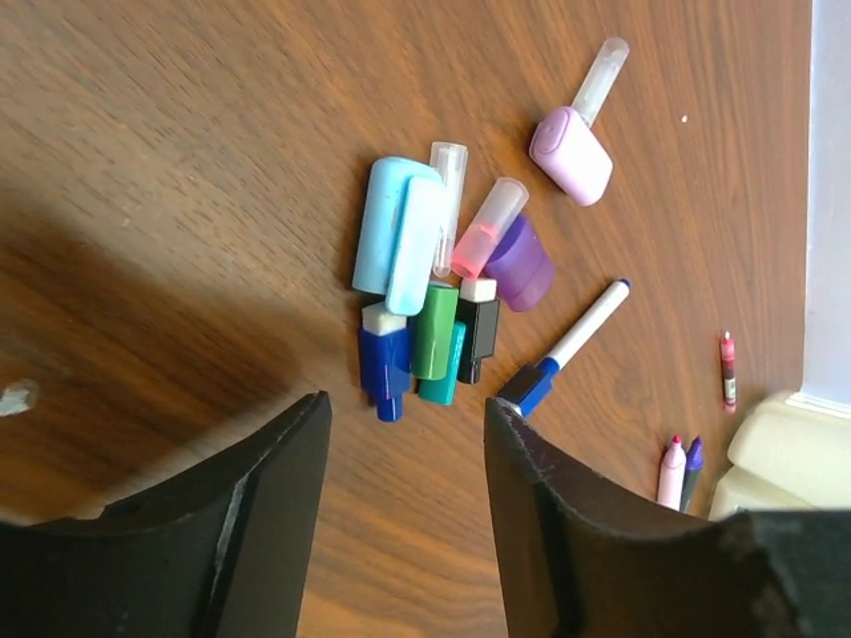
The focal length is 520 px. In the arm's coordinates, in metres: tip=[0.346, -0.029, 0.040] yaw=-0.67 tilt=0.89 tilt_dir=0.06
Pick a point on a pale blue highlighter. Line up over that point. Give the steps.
Pale blue highlighter: pixel (391, 173)
Where the gripper would land: (345, 378)
Error right in the image ≈ 0.009 m
Error up in the image ≈ 0.064 m
Image right, in the arm's axes = (cos(yaw), sin(yaw)) = (cos(-0.67), sin(-0.67)) = (0.784, -0.621)
Image up, in the arm's axes = (-sin(yaw), cos(yaw)) = (0.621, 0.784)
Move = error right × image right + error up × image up = 0.009 × (0.784, -0.621) + 0.064 × (0.621, 0.784) = (0.047, 0.045) m
Goal = tip + move = (0.346, -0.029) + (0.047, 0.045) = (0.393, 0.016) m
Distance to move = √(0.047² + 0.045²) = 0.065 m
Lined up before moving (within 0.02 m)? 0.065 ≥ 0.02, so no
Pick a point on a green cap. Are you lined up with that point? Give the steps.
Green cap: pixel (432, 339)
Where the gripper would land: (345, 378)
Error right in the image ≈ 0.021 m
Error up in the image ≈ 0.013 m
Image right, in the arm's axes = (cos(yaw), sin(yaw)) = (cos(-0.67), sin(-0.67)) = (0.784, -0.621)
Image up, in the arm's axes = (-sin(yaw), cos(yaw)) = (0.621, 0.784)
Move = error right × image right + error up × image up = 0.021 × (0.784, -0.621) + 0.013 × (0.621, 0.784) = (0.025, -0.003) m
Goal = tip + move = (0.346, -0.029) + (0.025, -0.003) = (0.371, -0.032) m
Distance to move = √(0.025² + (-0.003)²) = 0.025 m
Lined up (within 0.02 m)? 0.025 ≥ 0.02, so no
